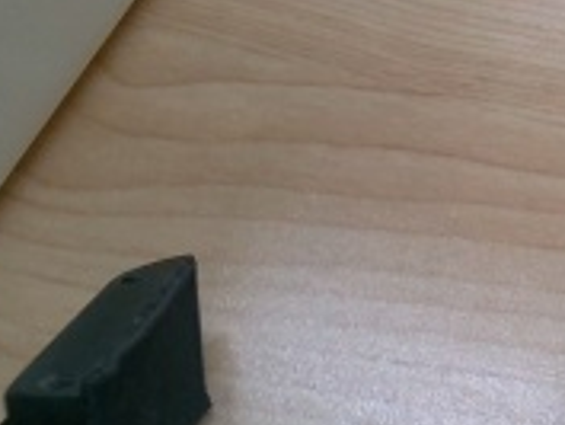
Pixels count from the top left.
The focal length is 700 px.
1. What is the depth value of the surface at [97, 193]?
127 millimetres from the camera.
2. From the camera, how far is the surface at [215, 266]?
About 117 millimetres.
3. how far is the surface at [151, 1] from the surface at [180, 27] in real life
It comes to 10 millimetres.
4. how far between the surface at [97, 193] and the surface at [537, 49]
Somewhere around 88 millimetres.
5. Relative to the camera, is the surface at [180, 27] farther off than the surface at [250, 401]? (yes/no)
yes
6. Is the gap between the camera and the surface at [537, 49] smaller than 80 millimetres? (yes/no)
no
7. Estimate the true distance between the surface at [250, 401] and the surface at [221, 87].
Approximately 61 millimetres.
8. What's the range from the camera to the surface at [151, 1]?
Estimated at 150 millimetres.
